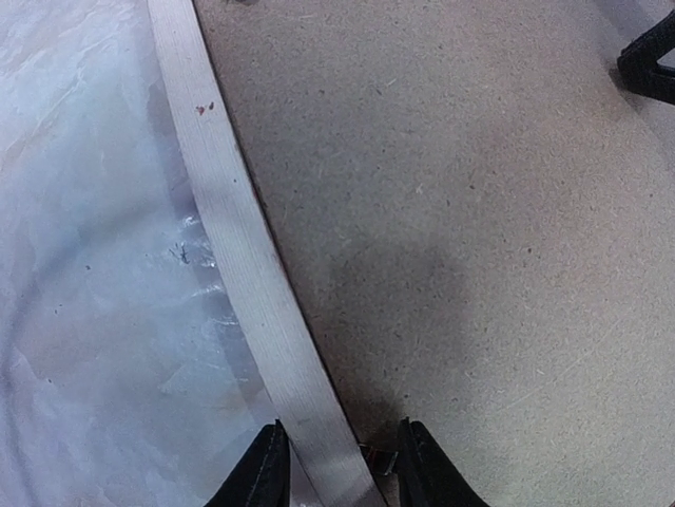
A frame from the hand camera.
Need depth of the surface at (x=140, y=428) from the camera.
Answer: 10.0 cm
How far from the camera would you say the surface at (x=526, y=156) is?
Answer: 11.1 cm
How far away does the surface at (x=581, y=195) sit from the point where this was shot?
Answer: 11.1 cm
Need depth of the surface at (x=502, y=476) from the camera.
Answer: 9.9 cm
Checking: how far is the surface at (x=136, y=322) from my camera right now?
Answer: 10.4 cm
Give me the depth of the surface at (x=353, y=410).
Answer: 10.1 cm
